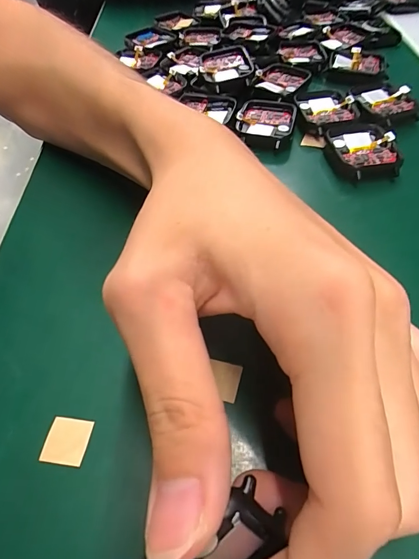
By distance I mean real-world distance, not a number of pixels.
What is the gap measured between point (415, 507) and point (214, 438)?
0.168 ft

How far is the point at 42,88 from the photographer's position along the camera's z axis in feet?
0.674

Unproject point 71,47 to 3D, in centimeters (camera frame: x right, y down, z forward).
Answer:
(-7.8, -13.1, 20.2)

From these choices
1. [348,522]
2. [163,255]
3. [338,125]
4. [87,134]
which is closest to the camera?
[348,522]

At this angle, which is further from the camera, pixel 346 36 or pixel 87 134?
pixel 346 36

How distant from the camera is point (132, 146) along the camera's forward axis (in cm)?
16.1

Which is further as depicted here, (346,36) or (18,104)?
(346,36)

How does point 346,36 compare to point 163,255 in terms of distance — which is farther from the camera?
point 346,36

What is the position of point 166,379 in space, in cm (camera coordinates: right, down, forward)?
(-1.1, 2.5, 9.1)

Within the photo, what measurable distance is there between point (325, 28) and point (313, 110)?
125 mm

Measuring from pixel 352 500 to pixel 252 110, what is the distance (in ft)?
0.769

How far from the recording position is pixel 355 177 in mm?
207

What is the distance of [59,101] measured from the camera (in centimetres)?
19.8

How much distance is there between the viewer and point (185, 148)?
136 millimetres

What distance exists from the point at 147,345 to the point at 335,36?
342 mm

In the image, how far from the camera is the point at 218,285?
0.343ft

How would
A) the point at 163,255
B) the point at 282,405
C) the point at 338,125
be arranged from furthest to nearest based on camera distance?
the point at 338,125
the point at 282,405
the point at 163,255

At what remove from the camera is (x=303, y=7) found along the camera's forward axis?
14.04 inches

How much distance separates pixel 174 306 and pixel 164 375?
0.059 ft

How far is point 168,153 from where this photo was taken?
0.140 m

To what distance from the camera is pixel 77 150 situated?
8.45 inches

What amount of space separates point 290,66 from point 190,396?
282mm

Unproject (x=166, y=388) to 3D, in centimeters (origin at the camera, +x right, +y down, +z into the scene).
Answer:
(-1.1, 2.7, 9.0)
